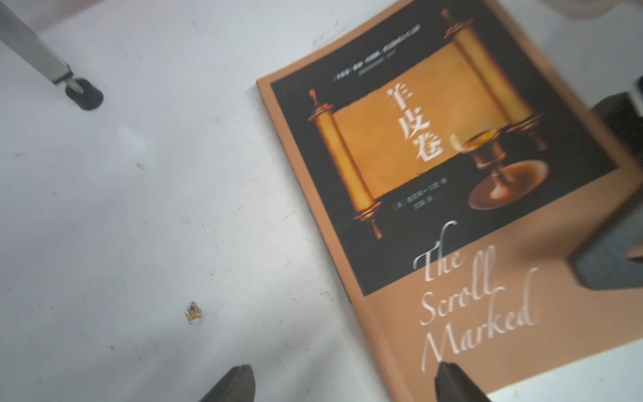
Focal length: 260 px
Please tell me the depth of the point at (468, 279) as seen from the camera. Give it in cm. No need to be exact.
15 cm

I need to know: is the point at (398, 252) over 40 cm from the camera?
No

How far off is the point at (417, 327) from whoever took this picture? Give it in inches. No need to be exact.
6 in

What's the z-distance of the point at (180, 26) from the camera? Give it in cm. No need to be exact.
20 cm

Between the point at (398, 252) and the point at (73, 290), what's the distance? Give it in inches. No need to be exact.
8 in

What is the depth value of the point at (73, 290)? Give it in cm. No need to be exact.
15 cm

